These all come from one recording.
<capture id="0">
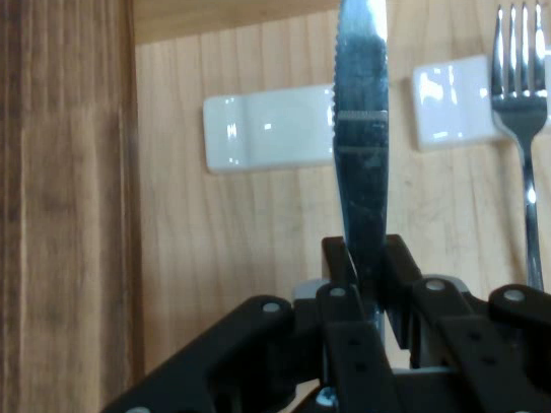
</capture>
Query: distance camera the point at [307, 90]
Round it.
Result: around 13 in
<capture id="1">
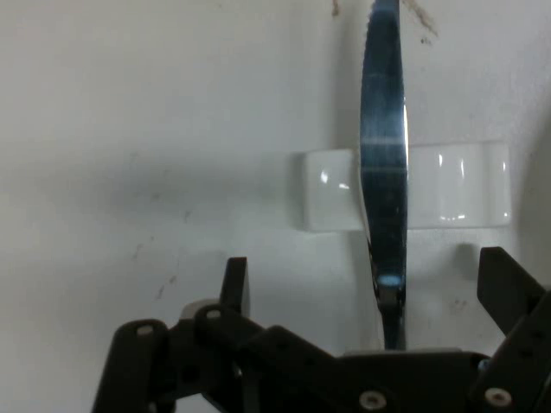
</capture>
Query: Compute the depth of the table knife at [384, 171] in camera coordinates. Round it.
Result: around 7 in
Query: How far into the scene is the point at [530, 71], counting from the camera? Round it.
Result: around 8 in
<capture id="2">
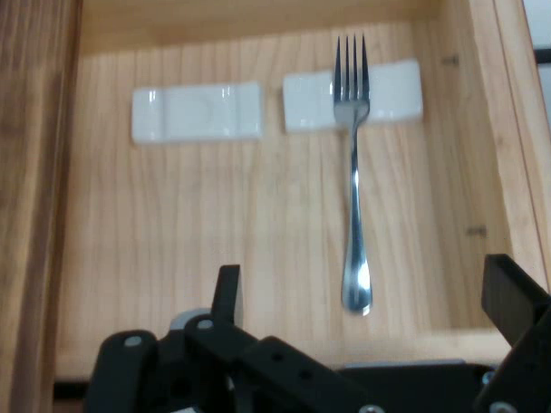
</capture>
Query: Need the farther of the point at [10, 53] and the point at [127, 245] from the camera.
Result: the point at [127, 245]
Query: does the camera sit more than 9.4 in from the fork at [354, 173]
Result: yes
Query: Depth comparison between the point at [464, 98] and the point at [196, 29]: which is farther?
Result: the point at [196, 29]
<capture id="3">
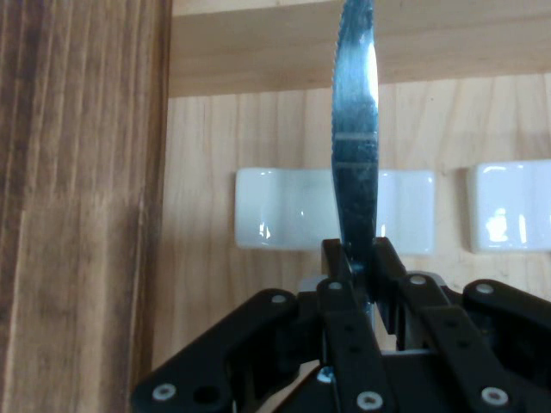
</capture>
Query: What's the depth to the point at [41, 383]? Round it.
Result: around 7 in
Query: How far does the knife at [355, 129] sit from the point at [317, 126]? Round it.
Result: around 5 in
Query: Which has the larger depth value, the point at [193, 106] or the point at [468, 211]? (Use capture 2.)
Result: the point at [193, 106]
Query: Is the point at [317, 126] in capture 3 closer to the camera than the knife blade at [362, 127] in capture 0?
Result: no
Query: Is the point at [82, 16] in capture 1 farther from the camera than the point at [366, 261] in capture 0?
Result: yes
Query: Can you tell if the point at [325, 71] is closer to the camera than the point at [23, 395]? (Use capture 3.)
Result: no
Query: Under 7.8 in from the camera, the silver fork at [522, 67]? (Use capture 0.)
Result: no
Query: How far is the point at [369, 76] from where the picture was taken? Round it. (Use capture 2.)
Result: around 16 in
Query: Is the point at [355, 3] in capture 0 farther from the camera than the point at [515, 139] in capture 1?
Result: no
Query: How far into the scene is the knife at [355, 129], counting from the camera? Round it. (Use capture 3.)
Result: around 7 in
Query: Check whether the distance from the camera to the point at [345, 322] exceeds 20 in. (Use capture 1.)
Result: no
